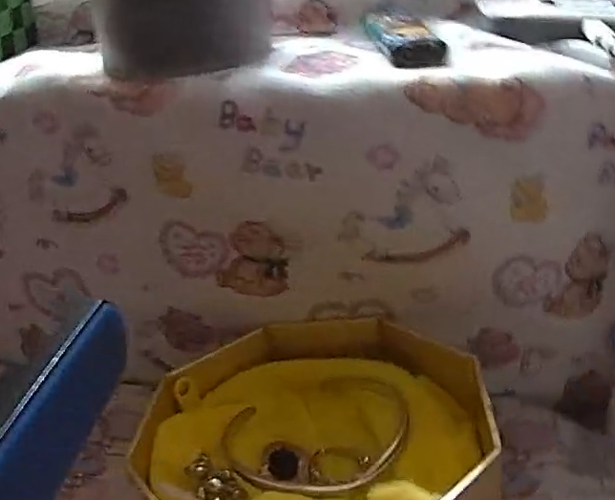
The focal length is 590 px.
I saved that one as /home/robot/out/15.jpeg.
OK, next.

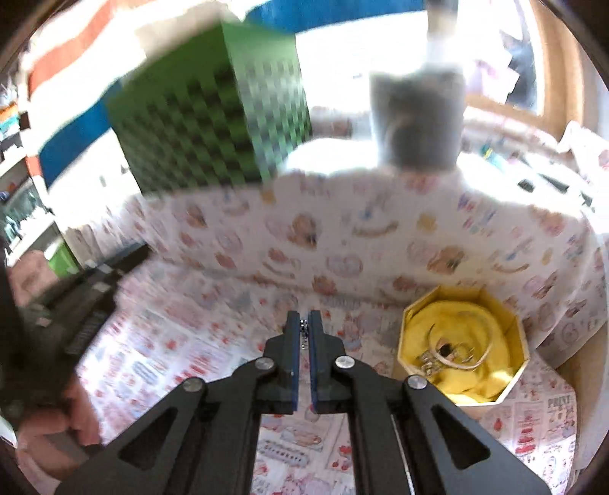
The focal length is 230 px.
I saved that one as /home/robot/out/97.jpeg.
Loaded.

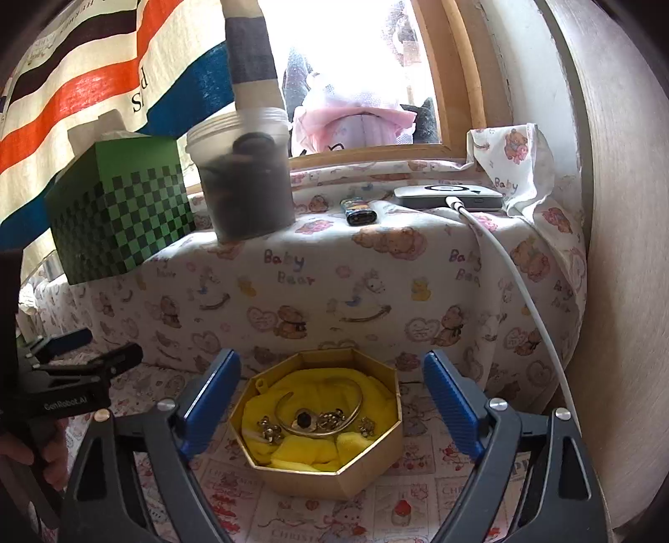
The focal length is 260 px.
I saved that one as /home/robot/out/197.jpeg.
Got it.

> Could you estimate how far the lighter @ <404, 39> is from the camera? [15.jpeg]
approximately 0.206 m
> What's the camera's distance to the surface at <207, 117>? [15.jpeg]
approximately 0.201 m
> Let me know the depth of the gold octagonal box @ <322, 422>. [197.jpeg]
approximately 0.170 m
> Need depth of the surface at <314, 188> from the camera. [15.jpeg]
approximately 0.207 m
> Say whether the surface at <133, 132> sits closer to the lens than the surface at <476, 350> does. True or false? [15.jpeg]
true
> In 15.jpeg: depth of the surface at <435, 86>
approximately 0.190 m
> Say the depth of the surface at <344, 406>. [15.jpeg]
approximately 0.227 m
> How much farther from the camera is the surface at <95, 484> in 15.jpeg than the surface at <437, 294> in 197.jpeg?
0.042 m
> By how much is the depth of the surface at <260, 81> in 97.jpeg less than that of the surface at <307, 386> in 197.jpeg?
0.064 m
